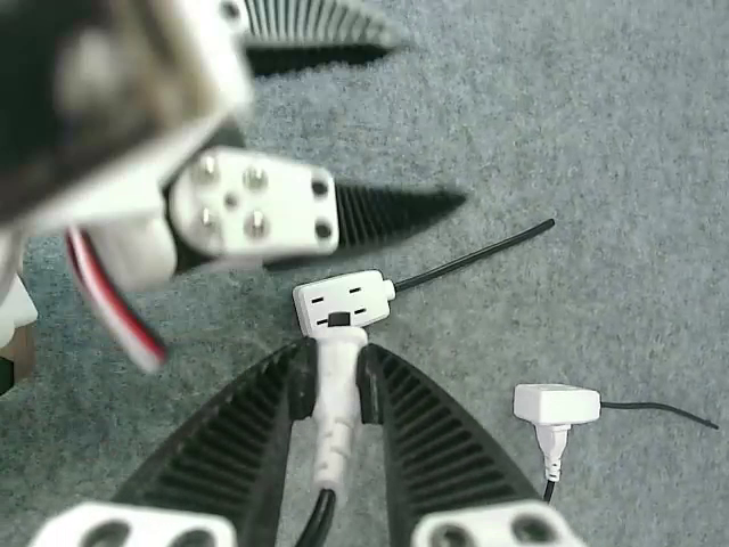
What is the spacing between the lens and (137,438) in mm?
264

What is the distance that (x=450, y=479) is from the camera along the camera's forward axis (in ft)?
0.28

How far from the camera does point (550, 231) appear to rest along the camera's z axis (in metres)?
0.34

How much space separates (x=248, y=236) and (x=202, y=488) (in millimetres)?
47

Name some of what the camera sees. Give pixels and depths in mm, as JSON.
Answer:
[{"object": "socket", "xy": [343, 301], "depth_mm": 279}, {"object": "mat", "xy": [592, 137], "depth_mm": 356}, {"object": "plug", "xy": [333, 427], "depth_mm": 120}]

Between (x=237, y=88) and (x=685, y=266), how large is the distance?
0.39 m

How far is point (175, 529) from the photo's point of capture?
7.0cm

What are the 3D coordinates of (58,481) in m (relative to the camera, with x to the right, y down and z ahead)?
(-0.156, 0.102, 0.253)

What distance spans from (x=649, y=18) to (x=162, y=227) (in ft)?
1.33

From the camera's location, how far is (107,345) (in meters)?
0.26

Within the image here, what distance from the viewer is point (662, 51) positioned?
37.7cm

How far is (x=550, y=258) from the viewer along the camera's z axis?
1.131 feet

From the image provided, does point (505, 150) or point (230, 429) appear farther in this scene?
point (505, 150)

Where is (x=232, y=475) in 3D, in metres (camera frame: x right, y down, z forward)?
(-0.024, 0.033, 0.085)

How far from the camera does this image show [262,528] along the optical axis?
0.271 ft

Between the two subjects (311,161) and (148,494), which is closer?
(148,494)

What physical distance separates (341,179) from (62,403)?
7.26 inches
